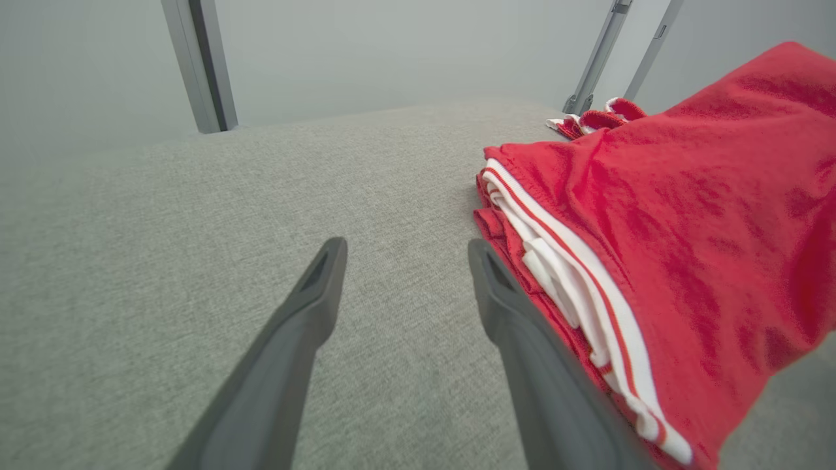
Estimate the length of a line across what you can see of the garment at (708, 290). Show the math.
True size ≈ 15.8 cm
Edges: (647, 116), (749, 407)
Apparent size = √((749 - 647)² + (407 - 116)²) = 308 px
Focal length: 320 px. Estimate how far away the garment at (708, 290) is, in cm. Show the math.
Depth = focal length · true size / apparent size = 320 · 15.8 / 308 = 16.4 cm
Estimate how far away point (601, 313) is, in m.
0.14
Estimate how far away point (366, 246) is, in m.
0.17
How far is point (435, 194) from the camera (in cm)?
21.9
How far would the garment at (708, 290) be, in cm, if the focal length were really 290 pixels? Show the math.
Depth = focal length · true size / apparent size = 290 · 15.8 / 308 = 14.9 cm
